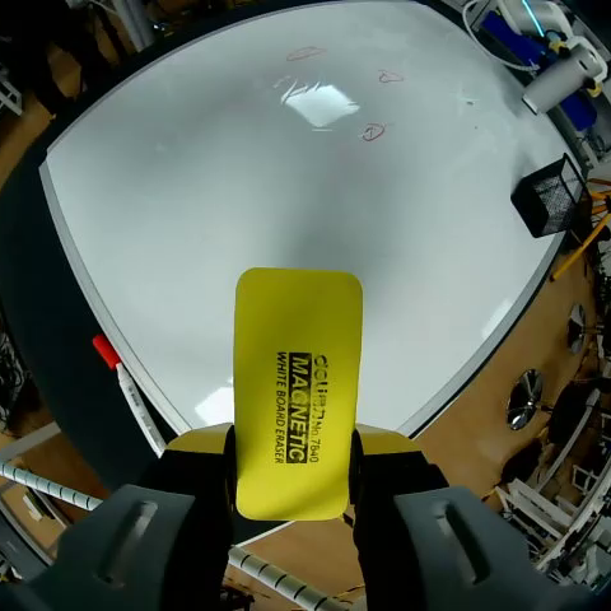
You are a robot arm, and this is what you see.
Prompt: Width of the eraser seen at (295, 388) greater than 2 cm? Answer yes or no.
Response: Yes

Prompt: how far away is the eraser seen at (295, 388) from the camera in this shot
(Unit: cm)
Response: Around 8.8 cm

